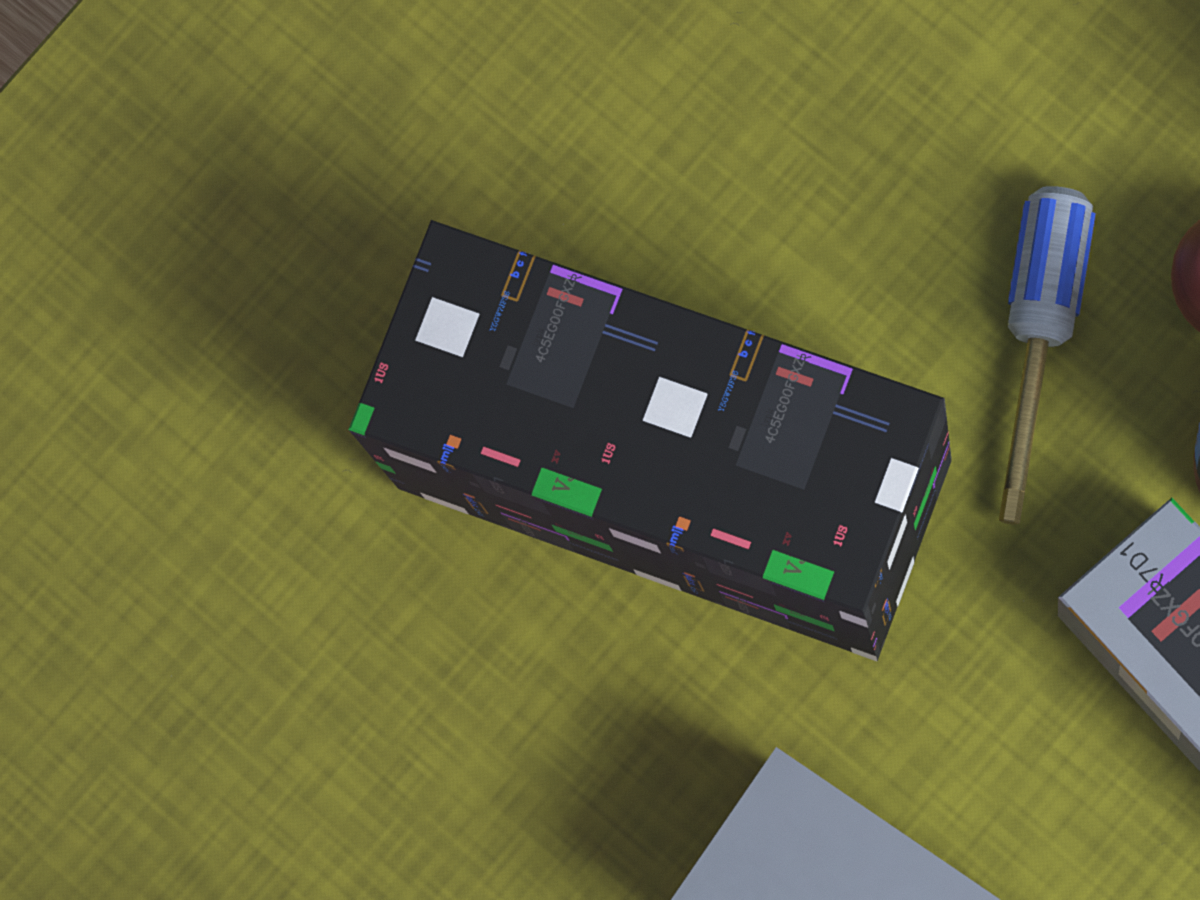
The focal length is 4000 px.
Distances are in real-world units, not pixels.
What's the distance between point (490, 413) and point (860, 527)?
Estimated: 112 mm.
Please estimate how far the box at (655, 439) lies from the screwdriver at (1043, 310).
Around 144 mm, point to point.
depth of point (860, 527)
Around 1140 mm.
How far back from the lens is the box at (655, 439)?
1152 mm.
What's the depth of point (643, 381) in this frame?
Roughly 1155 mm.
